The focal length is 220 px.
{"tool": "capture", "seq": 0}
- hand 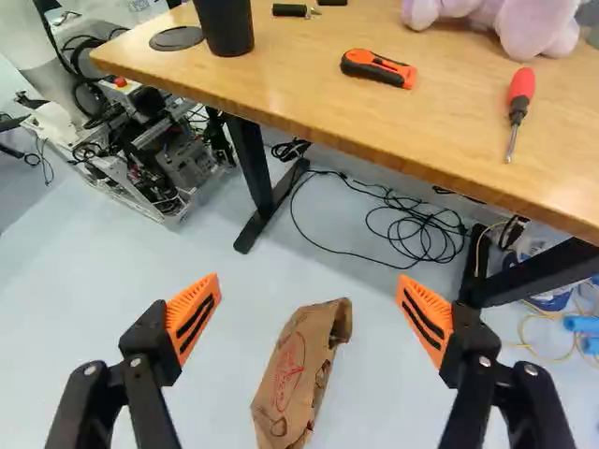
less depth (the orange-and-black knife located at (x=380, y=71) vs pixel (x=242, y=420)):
the orange-and-black knife located at (x=380, y=71)
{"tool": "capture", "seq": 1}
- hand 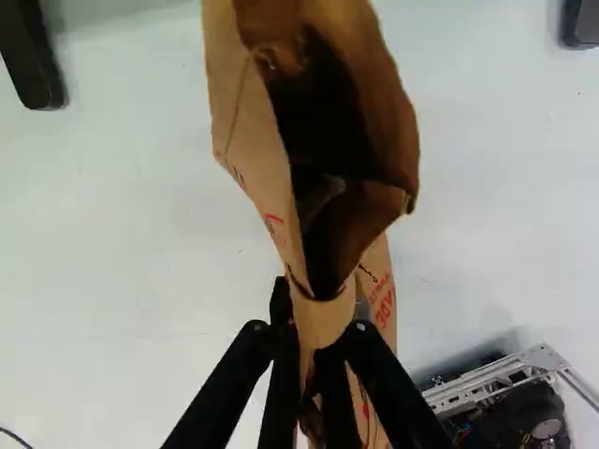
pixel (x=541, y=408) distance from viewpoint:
388 millimeters
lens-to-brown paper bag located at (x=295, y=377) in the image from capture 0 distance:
522 millimeters
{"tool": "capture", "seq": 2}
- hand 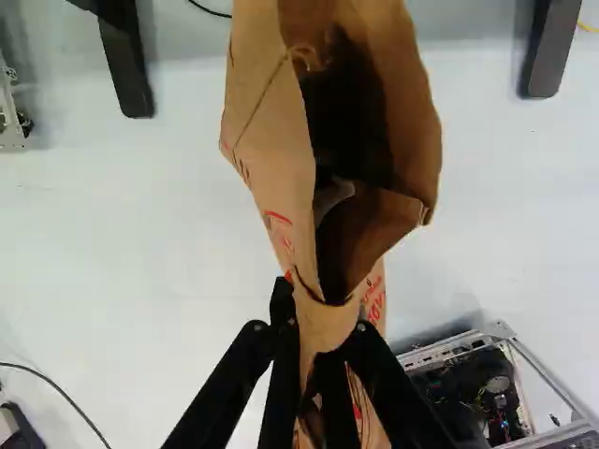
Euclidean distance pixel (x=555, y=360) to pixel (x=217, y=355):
1074 millimeters
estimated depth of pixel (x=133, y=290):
690 millimeters
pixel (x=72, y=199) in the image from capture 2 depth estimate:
610 millimeters
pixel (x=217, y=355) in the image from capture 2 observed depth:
744 millimeters
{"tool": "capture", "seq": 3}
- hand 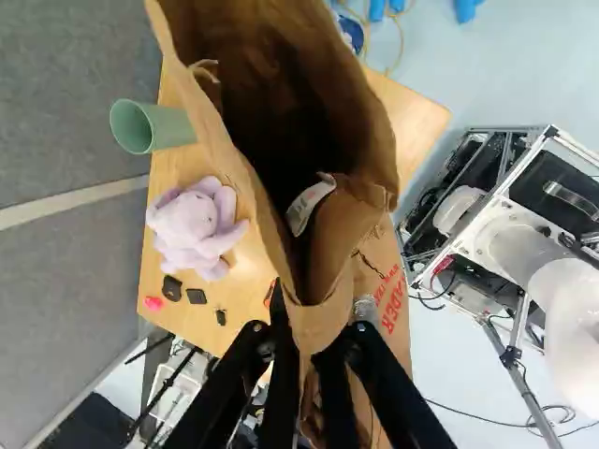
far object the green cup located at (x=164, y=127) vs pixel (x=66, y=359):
pixel (x=66, y=359)
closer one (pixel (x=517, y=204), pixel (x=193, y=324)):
pixel (x=517, y=204)
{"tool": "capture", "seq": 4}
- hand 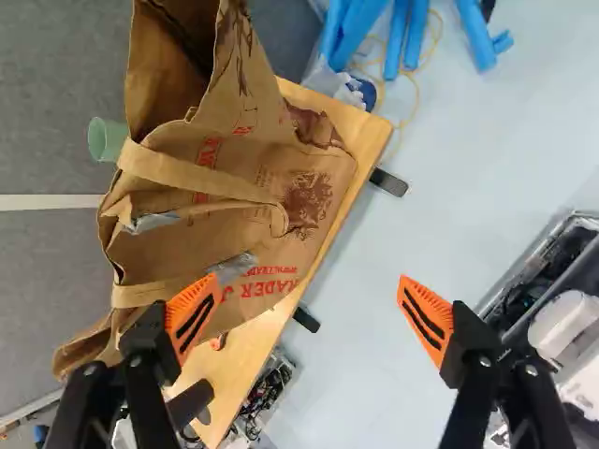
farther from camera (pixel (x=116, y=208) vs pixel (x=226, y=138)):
pixel (x=226, y=138)
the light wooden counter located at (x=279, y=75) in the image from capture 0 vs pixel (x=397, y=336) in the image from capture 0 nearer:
the light wooden counter located at (x=279, y=75) in the image from capture 0
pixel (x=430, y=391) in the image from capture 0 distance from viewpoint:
711 millimeters
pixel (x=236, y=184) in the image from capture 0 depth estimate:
1120 millimeters
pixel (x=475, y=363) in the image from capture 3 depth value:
1498 millimeters
